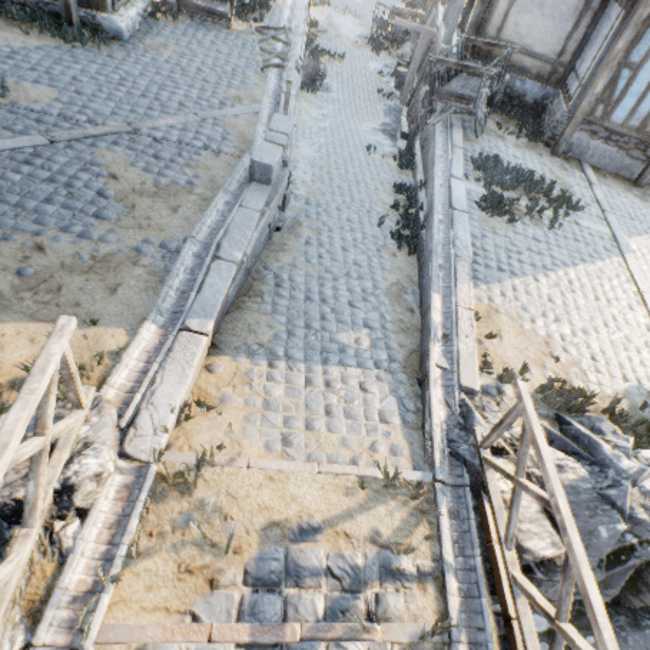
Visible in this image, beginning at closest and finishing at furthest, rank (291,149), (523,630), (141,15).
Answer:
(523,630) → (291,149) → (141,15)

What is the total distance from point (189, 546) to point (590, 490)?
178 inches

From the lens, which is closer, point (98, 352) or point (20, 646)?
point (20, 646)

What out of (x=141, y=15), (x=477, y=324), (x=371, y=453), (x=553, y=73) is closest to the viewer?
(x=371, y=453)

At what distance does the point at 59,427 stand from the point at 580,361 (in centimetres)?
706

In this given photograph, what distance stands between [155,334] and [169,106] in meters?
6.18

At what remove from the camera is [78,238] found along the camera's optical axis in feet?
21.9

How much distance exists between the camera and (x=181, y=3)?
43.9ft

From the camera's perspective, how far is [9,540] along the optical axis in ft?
12.6

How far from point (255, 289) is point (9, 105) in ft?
18.0

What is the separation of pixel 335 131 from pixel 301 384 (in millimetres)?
13246

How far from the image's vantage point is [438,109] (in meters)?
12.5

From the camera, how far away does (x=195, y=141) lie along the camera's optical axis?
29.9 ft

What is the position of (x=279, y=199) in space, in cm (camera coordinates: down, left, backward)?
(-234, 81, -889)

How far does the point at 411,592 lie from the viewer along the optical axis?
4138 mm

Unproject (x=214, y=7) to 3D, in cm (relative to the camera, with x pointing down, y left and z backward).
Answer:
(-872, 299, -1346)

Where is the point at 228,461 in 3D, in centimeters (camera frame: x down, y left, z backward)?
(142, 97, -472)

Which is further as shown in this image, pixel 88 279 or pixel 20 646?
pixel 88 279

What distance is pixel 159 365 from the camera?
5.41 metres

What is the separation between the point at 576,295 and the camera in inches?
328

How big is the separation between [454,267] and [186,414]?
17.0 feet

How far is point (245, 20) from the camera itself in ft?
47.7

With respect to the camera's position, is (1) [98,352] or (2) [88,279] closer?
(1) [98,352]
